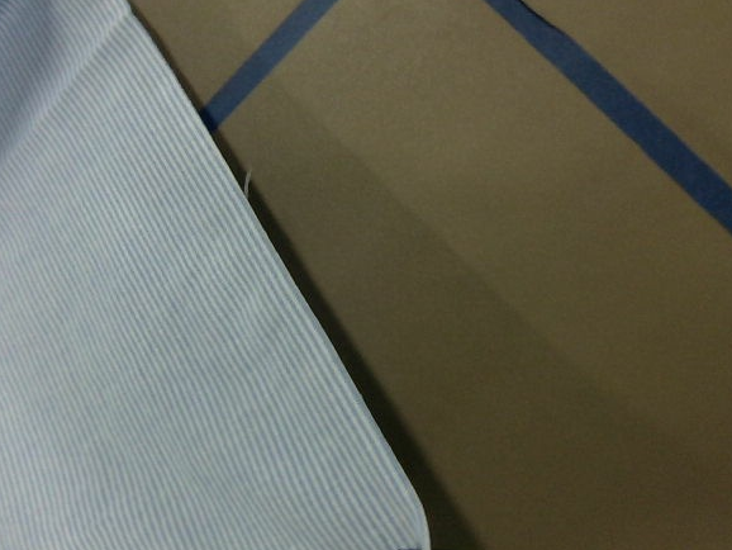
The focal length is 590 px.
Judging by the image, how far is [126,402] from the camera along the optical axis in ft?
0.713

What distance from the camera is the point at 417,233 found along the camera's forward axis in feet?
0.646

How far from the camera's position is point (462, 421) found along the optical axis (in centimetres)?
19.1

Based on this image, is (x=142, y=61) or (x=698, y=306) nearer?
(x=698, y=306)

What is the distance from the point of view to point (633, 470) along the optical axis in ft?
0.579

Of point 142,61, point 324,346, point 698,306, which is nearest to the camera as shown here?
point 698,306

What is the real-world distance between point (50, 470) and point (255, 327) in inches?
3.96

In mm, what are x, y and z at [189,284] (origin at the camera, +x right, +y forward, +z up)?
(-64, 213, -3)

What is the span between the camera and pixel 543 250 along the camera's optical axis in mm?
186

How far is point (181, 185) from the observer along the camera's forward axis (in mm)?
213

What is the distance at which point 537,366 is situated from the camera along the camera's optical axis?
18.5 centimetres

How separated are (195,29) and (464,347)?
155 millimetres

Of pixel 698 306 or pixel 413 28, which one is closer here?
pixel 698 306

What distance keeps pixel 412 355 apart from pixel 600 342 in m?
0.060

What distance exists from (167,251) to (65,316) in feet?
0.166

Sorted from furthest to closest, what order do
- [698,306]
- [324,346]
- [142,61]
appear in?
[142,61]
[324,346]
[698,306]

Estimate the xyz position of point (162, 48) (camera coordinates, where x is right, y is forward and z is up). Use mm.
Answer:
(-78, 226, 87)

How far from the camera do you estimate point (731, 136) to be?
0.171 metres

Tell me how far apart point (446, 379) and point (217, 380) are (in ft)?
0.264

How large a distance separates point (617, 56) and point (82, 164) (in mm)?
196

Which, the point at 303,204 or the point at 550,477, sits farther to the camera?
the point at 303,204

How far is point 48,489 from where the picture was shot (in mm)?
224

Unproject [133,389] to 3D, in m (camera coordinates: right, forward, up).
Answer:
(-0.085, 0.217, -0.042)
